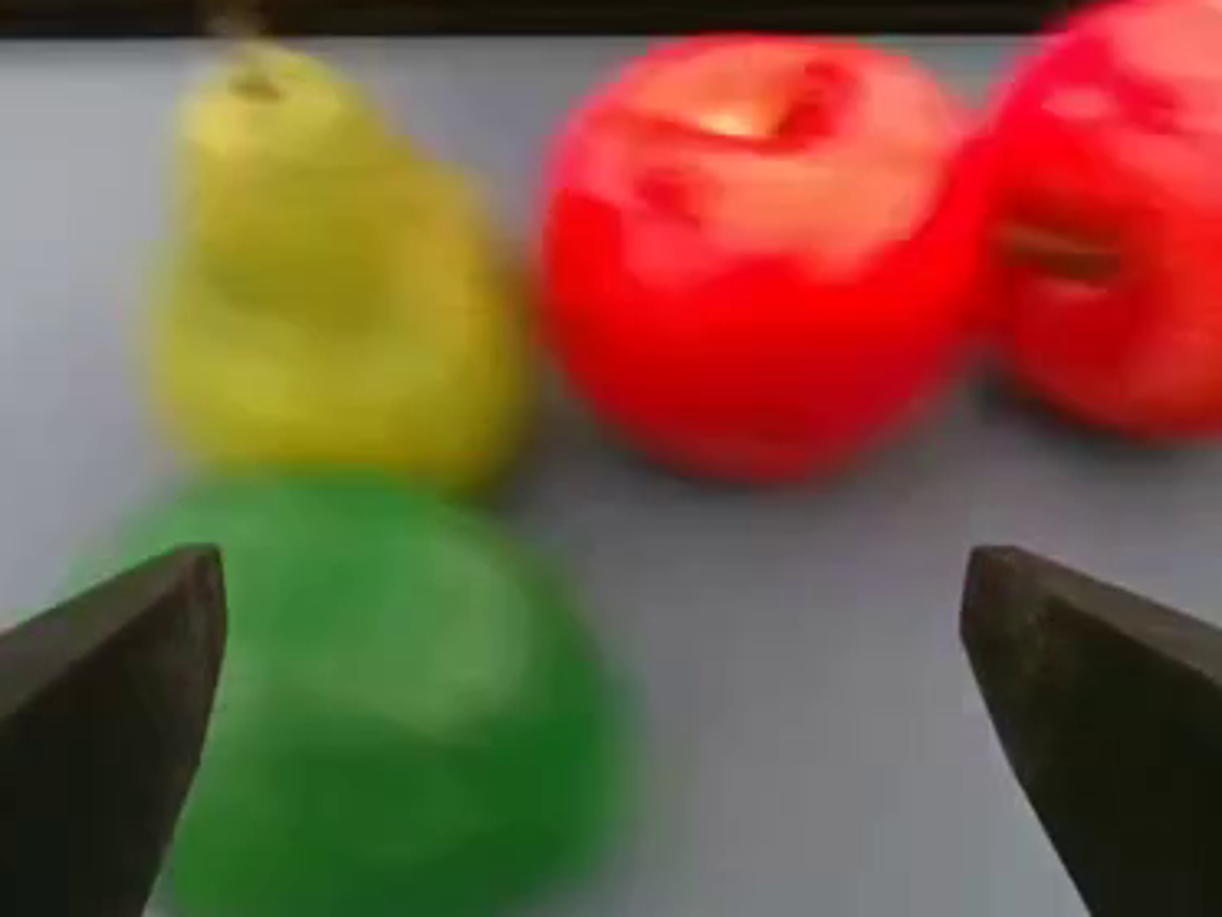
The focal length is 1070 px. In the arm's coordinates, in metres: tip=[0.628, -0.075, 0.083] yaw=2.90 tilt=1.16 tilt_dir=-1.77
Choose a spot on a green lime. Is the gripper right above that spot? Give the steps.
Green lime: pixel (412, 774)
Spot straight below the gripper: (605, 807)
Gap right in the picture ≈ -0.023 m
Gap up in the picture ≈ -0.003 m
Picture right, in the arm's axes = (cos(yaw), sin(yaw)) = (cos(2.90), sin(2.90)) = (-0.971, 0.239)
Picture up, in the arm's axes = (-sin(yaw), cos(yaw)) = (-0.239, -0.971)
Move = gap right × picture right + gap up × picture up = -0.023 × (-0.971, 0.239) + (-0.003) × (-0.239, -0.971) = (0.023, -0.003) m
Goal = tip + move = (0.628, -0.075) + (0.023, -0.003) = (0.651, -0.078) m
Length of the move = √(0.023² + (-0.003)²) = 0.023 m
Lined up (within 0.02 m)? 0.023 ≥ 0.02, so no
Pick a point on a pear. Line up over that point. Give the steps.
Pear: pixel (333, 356)
Spot straight below the gripper: (605, 807)
Gap right in the picture ≈ -0.039 m
Gap up in the picture ≈ 0.067 m
Picture right, in the arm's axes = (cos(yaw), sin(yaw)) = (cos(2.90), sin(2.90)) = (-0.971, 0.239)
Picture up, in the arm's axes = (-sin(yaw), cos(yaw)) = (-0.239, -0.971)
Move = gap right × picture right + gap up × picture up = -0.039 × (-0.971, 0.239) + 0.067 × (-0.239, -0.971) = (0.022, -0.074) m
Goal = tip + move = (0.628, -0.075) + (0.022, -0.074) = (0.650, -0.149) m
Length of the move = √(0.022² + (-0.074)²) = 0.077 m
Lined up before the move (within 0.02 m)? 0.077 ≥ 0.02, so no
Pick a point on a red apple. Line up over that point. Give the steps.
Red apple: pixel (763, 248)
Spot straight below the gripper: (605, 807)
Gap right in the picture ≈ 0.030 m
Gap up in the picture ≈ 0.068 m
Picture right, in the arm's axes = (cos(yaw), sin(yaw)) = (cos(2.90), sin(2.90)) = (-0.971, 0.239)
Picture up, in the arm's axes = (-sin(yaw), cos(yaw)) = (-0.239, -0.971)
Move = gap right × picture right + gap up × picture up = 0.030 × (-0.971, 0.239) + 0.068 × (-0.239, -0.971) = (-0.045, -0.059) m
Goal = tip + move = (0.628, -0.075) + (-0.045, -0.059) = (0.583, -0.134) m
Length of the move = √((-0.045)² + (-0.059)²) = 0.074 m
Lined up before the move (within 0.02 m)? 0.074 ≥ 0.02, so no
